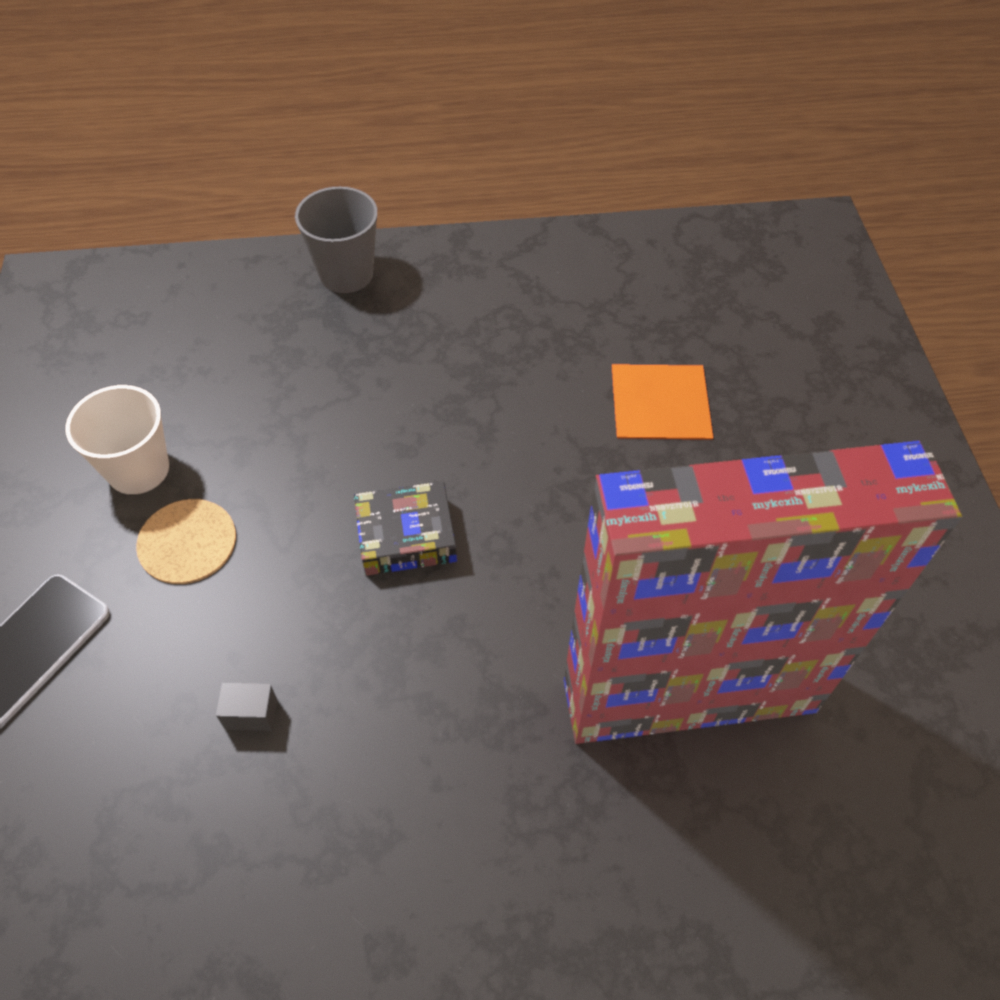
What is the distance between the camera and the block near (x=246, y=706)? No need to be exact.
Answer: 78cm.
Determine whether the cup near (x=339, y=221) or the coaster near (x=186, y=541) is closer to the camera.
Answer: The coaster.
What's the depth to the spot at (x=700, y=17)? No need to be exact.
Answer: 255cm.
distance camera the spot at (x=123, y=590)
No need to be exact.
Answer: 87cm.
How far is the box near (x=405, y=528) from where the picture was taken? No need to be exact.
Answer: 88cm.
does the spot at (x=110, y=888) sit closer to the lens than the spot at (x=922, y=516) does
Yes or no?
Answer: No.
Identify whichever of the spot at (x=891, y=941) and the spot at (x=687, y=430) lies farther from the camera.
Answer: The spot at (x=687, y=430).
